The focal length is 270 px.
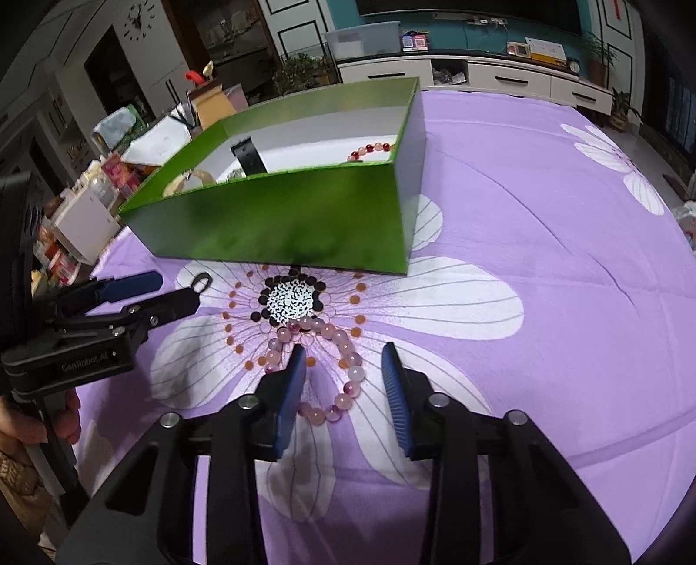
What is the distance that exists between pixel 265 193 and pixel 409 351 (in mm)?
111

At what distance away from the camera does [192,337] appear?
0.169 metres

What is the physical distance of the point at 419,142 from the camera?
0.619ft

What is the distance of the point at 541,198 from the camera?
17.0cm

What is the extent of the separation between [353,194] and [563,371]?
0.461 feet

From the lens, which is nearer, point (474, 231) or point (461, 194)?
point (474, 231)

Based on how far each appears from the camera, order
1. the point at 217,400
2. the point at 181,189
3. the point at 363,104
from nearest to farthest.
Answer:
the point at 217,400 → the point at 181,189 → the point at 363,104

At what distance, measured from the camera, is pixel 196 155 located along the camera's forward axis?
11.13 inches

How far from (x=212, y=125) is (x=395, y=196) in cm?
32.7

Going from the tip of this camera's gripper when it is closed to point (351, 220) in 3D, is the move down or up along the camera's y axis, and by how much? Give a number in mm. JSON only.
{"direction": "up", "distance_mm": 68}

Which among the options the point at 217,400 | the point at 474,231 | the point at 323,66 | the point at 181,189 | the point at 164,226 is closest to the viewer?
the point at 217,400

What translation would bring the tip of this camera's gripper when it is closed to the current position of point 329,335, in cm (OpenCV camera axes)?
(-0.9, -0.8, 1.5)

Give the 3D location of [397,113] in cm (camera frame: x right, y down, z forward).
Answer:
(5.9, -18.7, 24.9)

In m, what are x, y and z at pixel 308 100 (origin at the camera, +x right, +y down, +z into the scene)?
(-0.042, -0.214, 0.260)

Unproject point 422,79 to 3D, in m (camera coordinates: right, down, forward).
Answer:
(0.502, -1.306, 1.298)

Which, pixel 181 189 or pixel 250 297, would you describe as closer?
pixel 250 297

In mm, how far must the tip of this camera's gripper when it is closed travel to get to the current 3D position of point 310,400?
30

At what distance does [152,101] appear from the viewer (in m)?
1.859

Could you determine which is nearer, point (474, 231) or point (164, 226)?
point (474, 231)

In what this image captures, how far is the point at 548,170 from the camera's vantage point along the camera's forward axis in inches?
7.45

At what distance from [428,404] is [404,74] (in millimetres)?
1874

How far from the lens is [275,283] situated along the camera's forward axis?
0.180 meters

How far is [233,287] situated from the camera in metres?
0.188

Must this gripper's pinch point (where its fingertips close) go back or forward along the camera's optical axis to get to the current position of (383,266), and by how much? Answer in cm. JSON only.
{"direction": "forward", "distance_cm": 2.7}

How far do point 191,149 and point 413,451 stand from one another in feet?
1.218

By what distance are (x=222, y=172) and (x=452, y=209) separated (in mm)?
312

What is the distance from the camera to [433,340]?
0.130 meters
